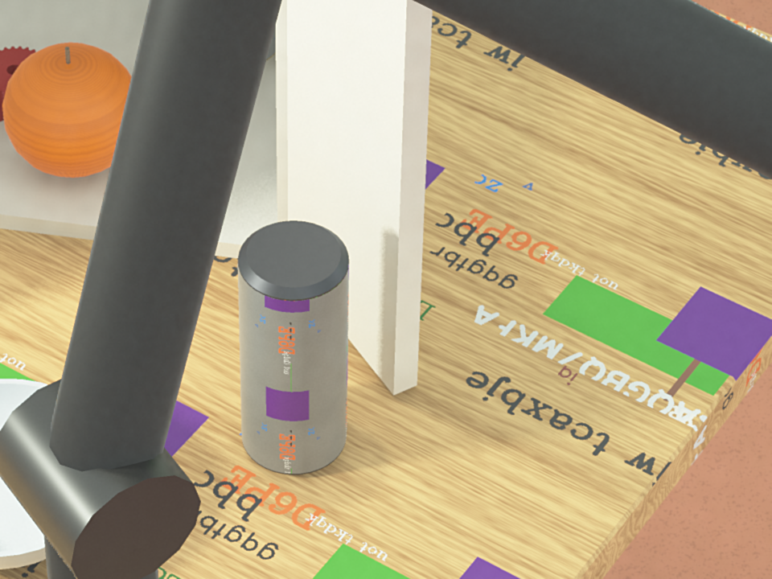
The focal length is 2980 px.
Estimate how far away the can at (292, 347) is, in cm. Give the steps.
True span ≈ 5.2 cm
Endpoints: (240, 348), (348, 346)
Span in pixels = √((348 - 240)² + (348 - 346)²) = 108 px
Depth = focal length · true span / span in pixels = 2980 · 5.2 / 108 = 143.5 cm
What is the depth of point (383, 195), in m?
1.445
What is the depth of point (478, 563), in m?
1.458
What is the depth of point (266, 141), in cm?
165.0
